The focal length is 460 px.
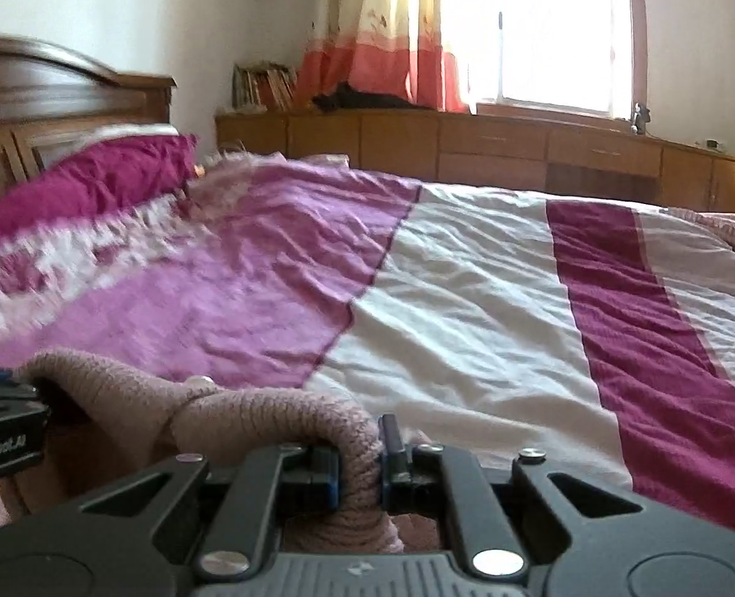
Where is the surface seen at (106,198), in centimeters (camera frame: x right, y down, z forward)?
(-61.2, -24.1, 95.1)

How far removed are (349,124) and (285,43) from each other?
789mm

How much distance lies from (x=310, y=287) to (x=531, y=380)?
339mm

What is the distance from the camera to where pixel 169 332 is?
531 mm

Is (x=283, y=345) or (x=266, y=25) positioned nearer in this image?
(x=283, y=345)

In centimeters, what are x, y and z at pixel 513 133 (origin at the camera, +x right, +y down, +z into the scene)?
(70.1, -79.6, 205.2)

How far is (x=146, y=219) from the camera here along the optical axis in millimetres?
1023

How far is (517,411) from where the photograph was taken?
1.250ft

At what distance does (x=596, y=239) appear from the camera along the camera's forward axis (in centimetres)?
80.0

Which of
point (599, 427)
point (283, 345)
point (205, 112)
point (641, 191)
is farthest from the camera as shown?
point (205, 112)

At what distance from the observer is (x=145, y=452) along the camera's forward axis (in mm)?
134

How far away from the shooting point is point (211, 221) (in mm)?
1024

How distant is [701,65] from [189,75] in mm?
2895

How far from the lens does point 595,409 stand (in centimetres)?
36.2

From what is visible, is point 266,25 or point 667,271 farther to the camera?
point 266,25

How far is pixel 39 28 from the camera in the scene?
3.388 ft

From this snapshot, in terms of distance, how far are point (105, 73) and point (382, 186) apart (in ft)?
3.924

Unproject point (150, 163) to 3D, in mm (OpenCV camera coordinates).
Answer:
(-575, -364, 1099)

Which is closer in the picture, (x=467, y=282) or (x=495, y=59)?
(x=467, y=282)

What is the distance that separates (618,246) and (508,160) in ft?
4.732

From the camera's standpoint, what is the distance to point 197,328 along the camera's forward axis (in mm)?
543

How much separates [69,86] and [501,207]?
4.713 feet

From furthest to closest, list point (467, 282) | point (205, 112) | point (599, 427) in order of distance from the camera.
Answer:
1. point (205, 112)
2. point (467, 282)
3. point (599, 427)
